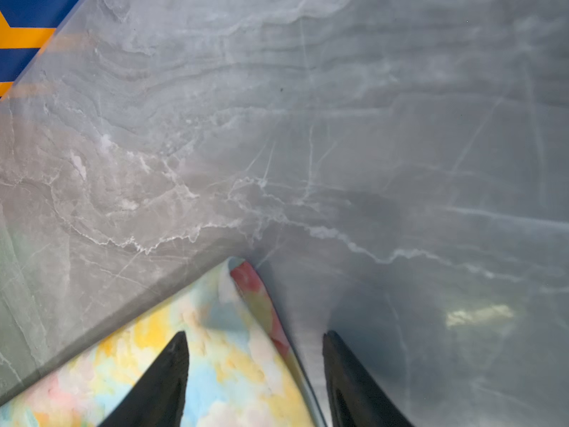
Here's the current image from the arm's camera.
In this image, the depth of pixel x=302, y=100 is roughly 0.104 m.
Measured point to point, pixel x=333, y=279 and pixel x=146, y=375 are 0.072 m apart.
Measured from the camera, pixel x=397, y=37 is 0.093 m away.
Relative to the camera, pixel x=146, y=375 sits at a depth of 0.067 m.
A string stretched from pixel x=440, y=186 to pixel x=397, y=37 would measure 0.054 m.
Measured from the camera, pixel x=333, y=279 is 0.102 m away.
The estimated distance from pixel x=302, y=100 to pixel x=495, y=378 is 0.114 m.
